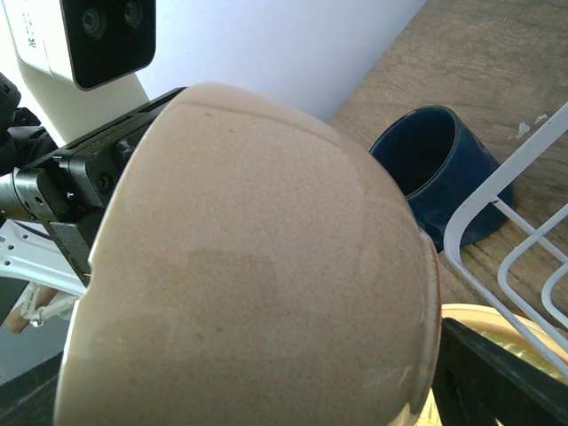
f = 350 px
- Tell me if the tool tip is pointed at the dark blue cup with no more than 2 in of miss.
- no
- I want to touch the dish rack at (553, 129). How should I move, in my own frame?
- right 4.5 in, up 1.6 in, forward 3.1 in
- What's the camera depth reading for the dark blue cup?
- about 12.1 in
